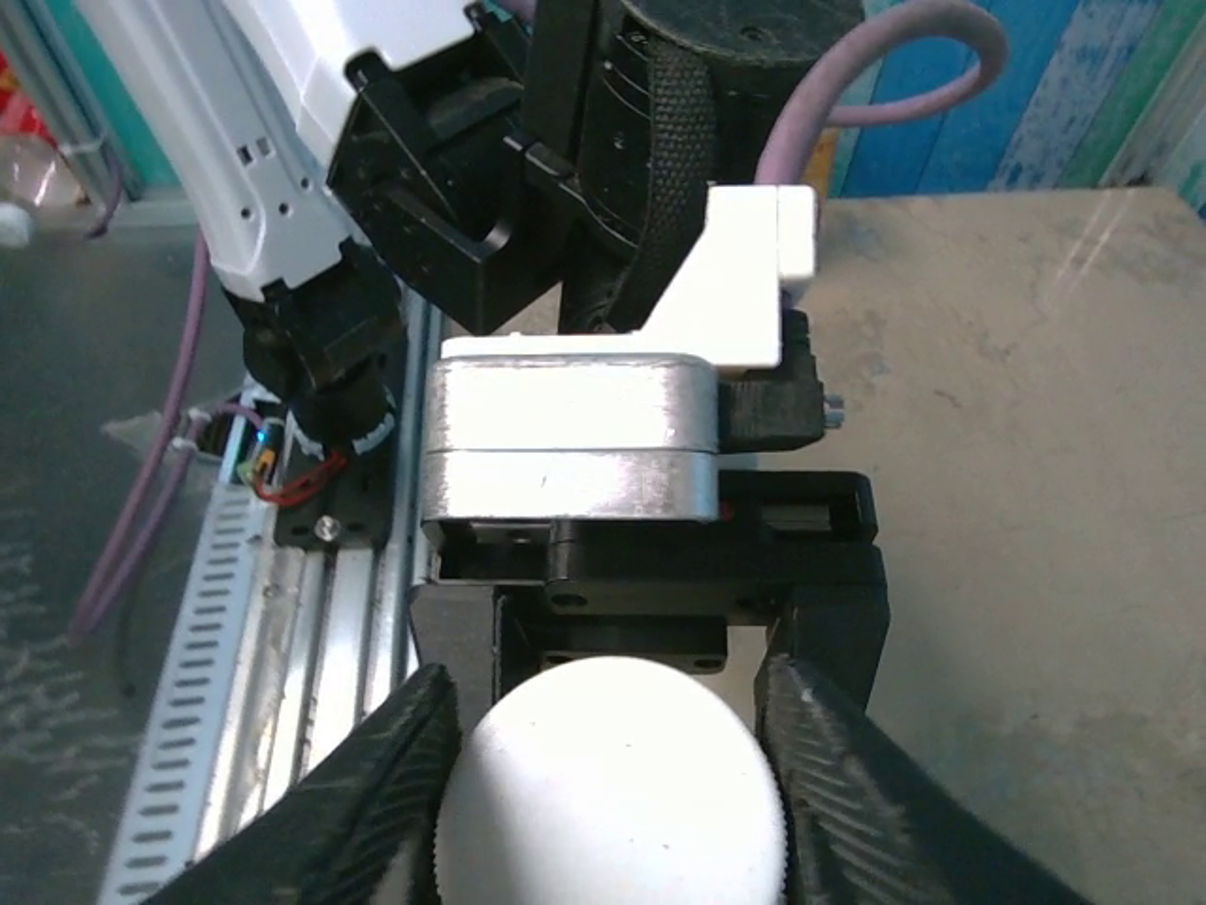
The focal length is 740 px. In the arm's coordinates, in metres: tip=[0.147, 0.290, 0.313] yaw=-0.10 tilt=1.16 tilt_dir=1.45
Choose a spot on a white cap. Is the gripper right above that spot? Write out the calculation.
White cap: pixel (613, 794)
Where the gripper would land: (614, 700)
Offset right in the image: about -0.001 m
Offset up in the image: about -0.013 m
Image right, in the arm's axes = (cos(yaw), sin(yaw)) = (cos(-0.10), sin(-0.10)) = (0.995, -0.100)
Image up, in the arm's axes = (-sin(yaw), cos(yaw)) = (0.100, 0.995)
Move = offset right * image right + offset up * image up = -0.001 * (0.995, -0.100) + (-0.013) * (0.100, 0.995) = (-0.002, -0.013) m
New position = tip + move = (0.147, 0.290) + (-0.002, -0.013) = (0.145, 0.277) m
Length of the move = sqrt((-0.002)^2 + (-0.013)^2) = 0.013 m
Lined up (within 0.02 m)? 0.013 < 0.02, so yes
